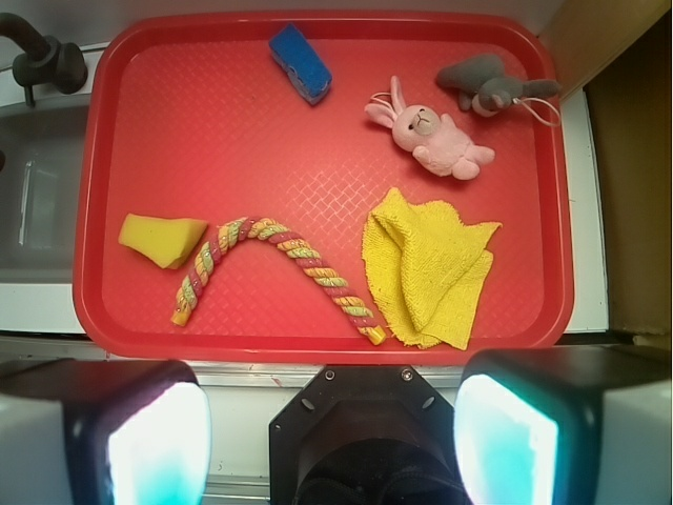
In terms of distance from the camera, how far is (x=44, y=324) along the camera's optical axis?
1.027ft

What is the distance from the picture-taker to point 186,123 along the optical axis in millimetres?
311

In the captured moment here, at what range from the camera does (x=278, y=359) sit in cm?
27.8

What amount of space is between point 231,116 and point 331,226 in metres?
0.136

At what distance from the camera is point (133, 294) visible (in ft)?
0.978

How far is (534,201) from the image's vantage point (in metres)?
0.302

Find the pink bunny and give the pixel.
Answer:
(432, 137)

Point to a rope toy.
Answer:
(304,253)

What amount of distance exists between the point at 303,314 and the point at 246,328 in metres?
0.050

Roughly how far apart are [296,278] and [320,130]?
133 millimetres

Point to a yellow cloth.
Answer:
(427, 268)

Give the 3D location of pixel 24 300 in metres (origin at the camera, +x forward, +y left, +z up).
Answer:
(0.316, 0.288, -0.042)

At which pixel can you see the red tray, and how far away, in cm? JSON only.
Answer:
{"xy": [137, 137], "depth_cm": 31.1}

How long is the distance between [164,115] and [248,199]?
11.4 cm

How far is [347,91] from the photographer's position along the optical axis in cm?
31.3

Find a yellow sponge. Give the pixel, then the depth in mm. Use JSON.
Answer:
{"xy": [161, 239], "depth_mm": 291}

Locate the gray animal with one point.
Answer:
(486, 84)

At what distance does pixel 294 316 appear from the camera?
29.7cm

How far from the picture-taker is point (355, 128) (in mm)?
310

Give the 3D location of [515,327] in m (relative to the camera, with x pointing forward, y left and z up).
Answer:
(0.293, -0.170, -0.061)
